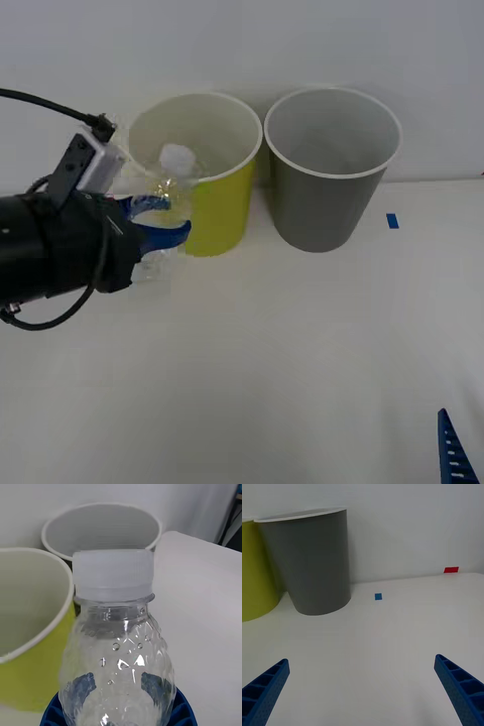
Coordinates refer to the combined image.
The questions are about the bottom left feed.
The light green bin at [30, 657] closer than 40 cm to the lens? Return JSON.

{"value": true}

